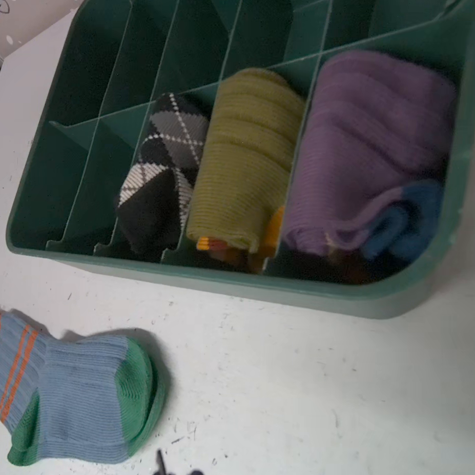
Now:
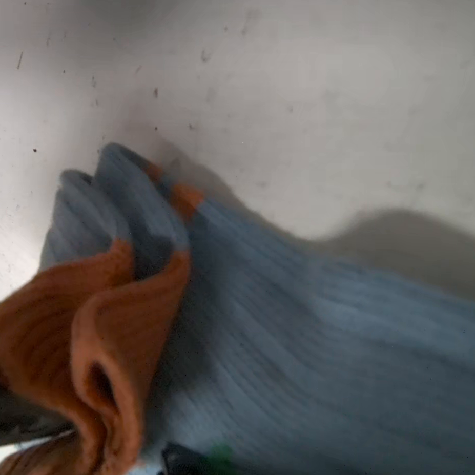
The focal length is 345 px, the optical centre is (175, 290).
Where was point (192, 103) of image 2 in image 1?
[151, 334]
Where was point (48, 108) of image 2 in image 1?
[88, 320]
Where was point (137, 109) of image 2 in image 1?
[131, 331]
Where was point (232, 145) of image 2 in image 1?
[164, 351]
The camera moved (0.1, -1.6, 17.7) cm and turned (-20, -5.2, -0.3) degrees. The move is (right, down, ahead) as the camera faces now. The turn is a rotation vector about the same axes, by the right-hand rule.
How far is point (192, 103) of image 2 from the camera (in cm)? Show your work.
In image 1: (151, 334)
Lens distortion: small, but non-square pixels can throw off triangulation
Depth ≈ 9.4 cm
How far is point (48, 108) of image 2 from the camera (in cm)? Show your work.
In image 1: (88, 320)
Lens distortion: small, but non-square pixels can throw off triangulation
Depth ≈ 14.8 cm
